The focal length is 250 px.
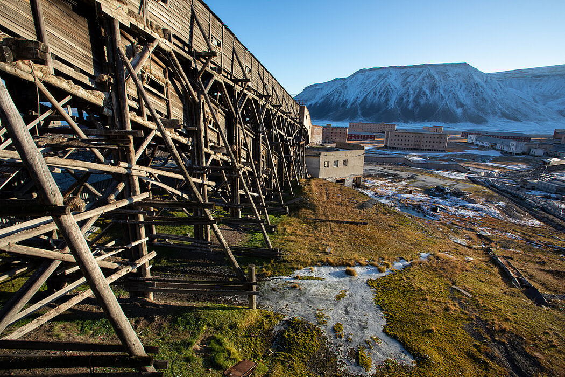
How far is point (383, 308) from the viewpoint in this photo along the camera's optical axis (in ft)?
27.6

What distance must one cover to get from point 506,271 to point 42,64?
19629 millimetres

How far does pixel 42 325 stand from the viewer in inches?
223

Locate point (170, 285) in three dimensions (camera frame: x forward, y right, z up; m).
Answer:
(6.40, -2.90, -2.51)

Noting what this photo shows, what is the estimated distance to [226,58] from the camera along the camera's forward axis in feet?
34.2

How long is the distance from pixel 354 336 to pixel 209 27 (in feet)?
37.5

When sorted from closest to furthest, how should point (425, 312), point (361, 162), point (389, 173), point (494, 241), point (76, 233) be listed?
1. point (76, 233)
2. point (425, 312)
3. point (494, 241)
4. point (361, 162)
5. point (389, 173)

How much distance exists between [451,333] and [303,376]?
526 cm

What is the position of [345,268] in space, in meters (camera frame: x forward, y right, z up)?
(10.88, 2.78, -3.51)

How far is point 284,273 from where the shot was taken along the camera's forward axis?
986 cm

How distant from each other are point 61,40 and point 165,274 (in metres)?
7.03

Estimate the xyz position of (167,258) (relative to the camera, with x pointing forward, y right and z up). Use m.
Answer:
(9.76, -4.53, -2.77)

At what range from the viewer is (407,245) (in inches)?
556

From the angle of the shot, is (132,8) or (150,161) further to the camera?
(150,161)

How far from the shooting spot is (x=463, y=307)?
9203 mm

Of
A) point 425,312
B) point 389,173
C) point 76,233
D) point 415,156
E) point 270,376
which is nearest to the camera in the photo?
point 76,233

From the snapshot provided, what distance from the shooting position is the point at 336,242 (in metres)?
13.5

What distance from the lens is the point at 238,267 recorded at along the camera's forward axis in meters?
6.61

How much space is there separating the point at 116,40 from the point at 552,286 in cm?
2042

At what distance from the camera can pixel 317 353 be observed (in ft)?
20.7

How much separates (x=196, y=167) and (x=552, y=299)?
16.4 m

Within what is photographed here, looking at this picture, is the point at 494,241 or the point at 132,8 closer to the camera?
the point at 132,8

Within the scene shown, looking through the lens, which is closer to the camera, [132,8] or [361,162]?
[132,8]
